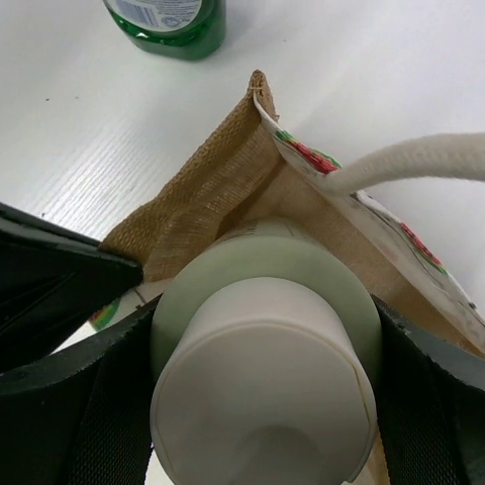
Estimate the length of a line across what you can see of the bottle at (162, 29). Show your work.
True size: about 7.3 cm
Edges: (122, 29), (224, 29)
Apparent size = 224 - 122 = 102 px
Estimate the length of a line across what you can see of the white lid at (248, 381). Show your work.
True size: about 4.4 cm
Edges: (158, 381), (368, 381)
Apparent size = 368 - 158 = 210 px
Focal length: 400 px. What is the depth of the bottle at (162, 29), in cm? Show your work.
Depth = focal length * true size / apparent size = 400 * 7.3 / 102 = 28.6 cm
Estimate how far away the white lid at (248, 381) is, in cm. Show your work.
Depth = focal length * true size / apparent size = 400 * 4.4 / 210 = 8.4 cm
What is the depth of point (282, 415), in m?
0.082
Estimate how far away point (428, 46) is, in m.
0.316
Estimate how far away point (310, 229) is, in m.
0.314
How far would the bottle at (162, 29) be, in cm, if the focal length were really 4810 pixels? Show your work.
Depth = focal length * true size / apparent size = 4810 * 7.3 / 102 = 344.2 cm
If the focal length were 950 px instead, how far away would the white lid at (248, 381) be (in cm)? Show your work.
Depth = focal length * true size / apparent size = 950 * 4.4 / 210 = 19.9 cm
